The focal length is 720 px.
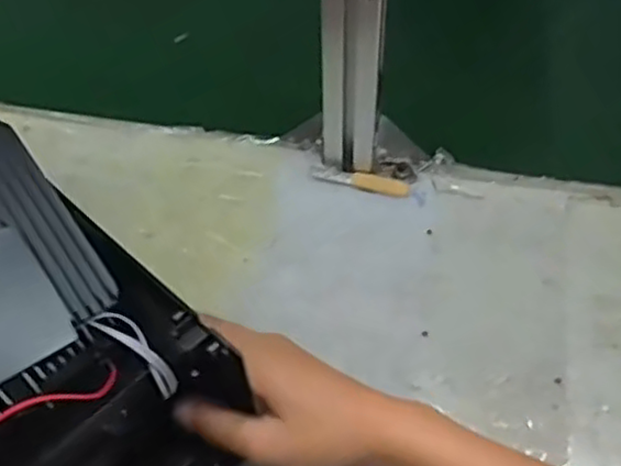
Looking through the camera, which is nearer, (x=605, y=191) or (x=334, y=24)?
(x=334, y=24)

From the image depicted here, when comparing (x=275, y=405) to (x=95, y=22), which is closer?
(x=275, y=405)

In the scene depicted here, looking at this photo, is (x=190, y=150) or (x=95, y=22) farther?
(x=95, y=22)

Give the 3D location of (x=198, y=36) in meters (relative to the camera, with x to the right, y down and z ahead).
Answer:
(-0.133, -0.233, 0.865)

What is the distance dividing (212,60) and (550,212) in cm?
46.8

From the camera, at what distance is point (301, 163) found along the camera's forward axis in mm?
603

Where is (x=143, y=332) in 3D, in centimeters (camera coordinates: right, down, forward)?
(-9.0, 5.4, 39.6)

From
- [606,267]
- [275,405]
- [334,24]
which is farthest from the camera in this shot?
[606,267]

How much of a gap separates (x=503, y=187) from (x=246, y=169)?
0.21m

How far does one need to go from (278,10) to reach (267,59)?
5.8 centimetres

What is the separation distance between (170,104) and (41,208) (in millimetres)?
514

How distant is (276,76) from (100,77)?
0.21 metres

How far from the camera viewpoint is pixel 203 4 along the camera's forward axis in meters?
0.85

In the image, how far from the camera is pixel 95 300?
0.37 m

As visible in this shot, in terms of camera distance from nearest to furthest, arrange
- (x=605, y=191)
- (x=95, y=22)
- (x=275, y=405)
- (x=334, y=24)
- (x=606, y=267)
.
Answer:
(x=275, y=405) < (x=334, y=24) < (x=606, y=267) < (x=605, y=191) < (x=95, y=22)

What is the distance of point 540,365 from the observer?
498 millimetres

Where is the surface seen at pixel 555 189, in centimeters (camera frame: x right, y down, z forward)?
(20.5, -3.6, 59.7)

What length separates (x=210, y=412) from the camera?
0.42 meters

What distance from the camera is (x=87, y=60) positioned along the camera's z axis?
2.863 feet

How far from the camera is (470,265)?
0.55 m

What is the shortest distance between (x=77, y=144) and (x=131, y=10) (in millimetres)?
292

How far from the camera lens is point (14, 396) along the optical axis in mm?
377

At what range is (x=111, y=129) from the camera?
25.52 inches
